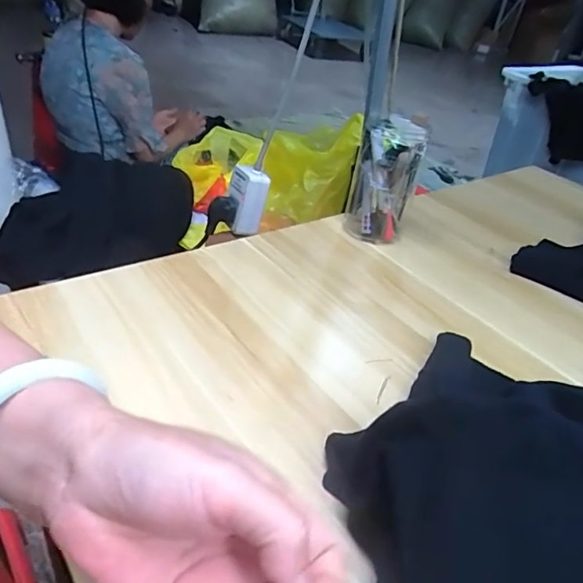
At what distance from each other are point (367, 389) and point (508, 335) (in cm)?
19.4

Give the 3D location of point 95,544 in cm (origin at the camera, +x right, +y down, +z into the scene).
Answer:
(-7.0, 9.0, 17.9)

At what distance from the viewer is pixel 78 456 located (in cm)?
18.5

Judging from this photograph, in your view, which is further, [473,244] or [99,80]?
[99,80]

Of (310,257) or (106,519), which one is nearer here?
(106,519)

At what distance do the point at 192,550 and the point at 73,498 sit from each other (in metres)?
0.049

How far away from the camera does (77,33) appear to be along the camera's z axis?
4.702 ft

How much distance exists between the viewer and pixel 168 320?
500 millimetres

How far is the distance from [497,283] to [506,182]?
362 millimetres

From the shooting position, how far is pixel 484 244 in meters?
0.697

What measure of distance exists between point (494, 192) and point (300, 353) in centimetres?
58.2

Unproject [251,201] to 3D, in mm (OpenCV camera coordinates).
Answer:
(-55, -125, 707)

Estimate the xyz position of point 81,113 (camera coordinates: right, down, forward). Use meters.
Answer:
(-0.598, -0.508, 1.442)

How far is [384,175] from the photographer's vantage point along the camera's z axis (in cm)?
63.7

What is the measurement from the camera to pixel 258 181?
690mm

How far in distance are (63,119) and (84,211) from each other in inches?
30.49

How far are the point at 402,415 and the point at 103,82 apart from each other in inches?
56.17

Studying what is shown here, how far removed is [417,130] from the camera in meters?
0.609

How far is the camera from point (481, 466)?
0.272 metres

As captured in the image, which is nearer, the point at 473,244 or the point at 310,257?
the point at 310,257

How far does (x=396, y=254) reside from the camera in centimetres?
66.3

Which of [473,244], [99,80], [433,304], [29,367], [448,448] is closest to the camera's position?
[29,367]

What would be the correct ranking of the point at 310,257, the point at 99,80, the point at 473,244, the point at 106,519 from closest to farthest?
the point at 106,519 → the point at 310,257 → the point at 473,244 → the point at 99,80
